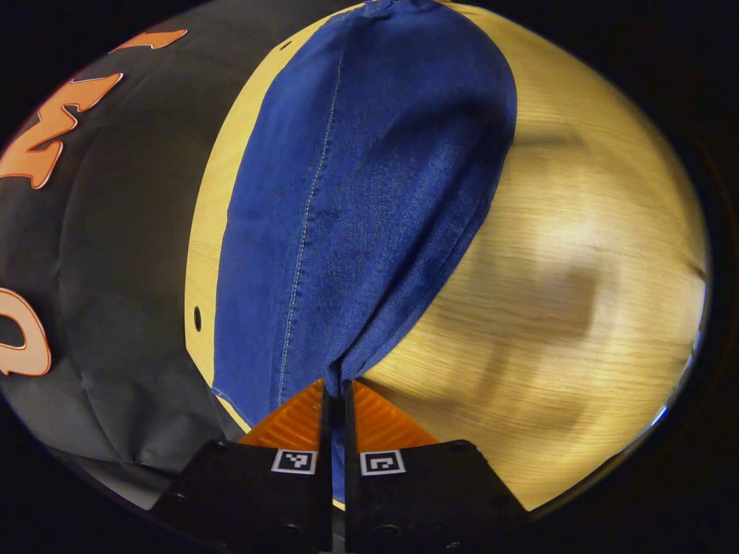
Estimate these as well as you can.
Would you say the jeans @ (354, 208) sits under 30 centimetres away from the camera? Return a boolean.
True
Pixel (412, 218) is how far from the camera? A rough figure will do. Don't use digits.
Thirteen centimetres.
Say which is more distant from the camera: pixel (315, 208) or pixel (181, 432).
Pixel (181, 432).
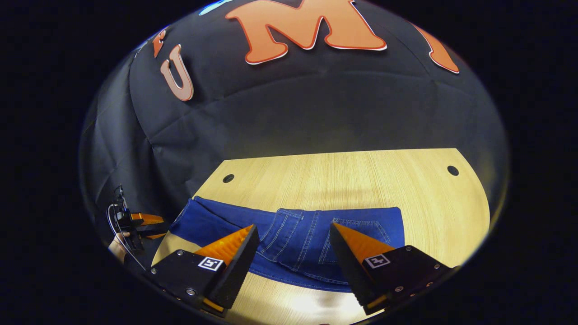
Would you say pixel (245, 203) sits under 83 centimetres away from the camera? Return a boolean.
True
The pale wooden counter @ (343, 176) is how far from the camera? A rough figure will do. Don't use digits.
Forty-one centimetres.
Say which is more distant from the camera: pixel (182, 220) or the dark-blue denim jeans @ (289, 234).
Pixel (182, 220).
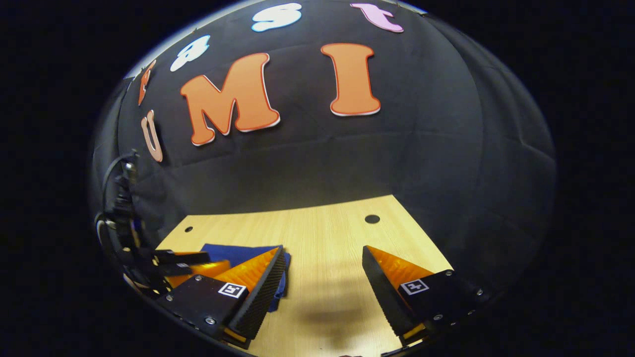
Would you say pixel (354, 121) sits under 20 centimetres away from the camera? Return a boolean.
False
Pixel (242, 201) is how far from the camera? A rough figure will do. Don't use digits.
Sixty-three centimetres.
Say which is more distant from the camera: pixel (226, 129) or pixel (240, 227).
Pixel (240, 227).
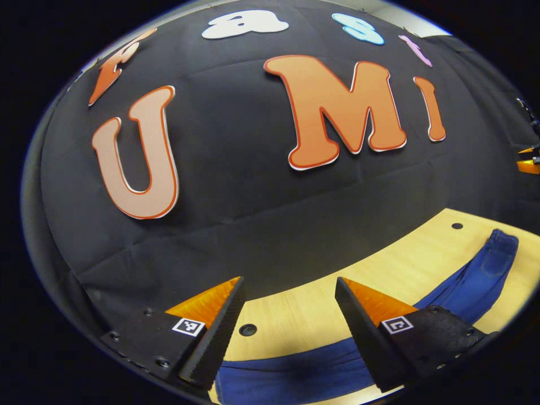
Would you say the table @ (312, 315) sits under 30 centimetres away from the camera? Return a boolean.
True
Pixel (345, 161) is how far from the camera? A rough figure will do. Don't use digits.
Twenty-four centimetres.
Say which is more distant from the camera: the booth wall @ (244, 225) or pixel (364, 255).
Pixel (364, 255).
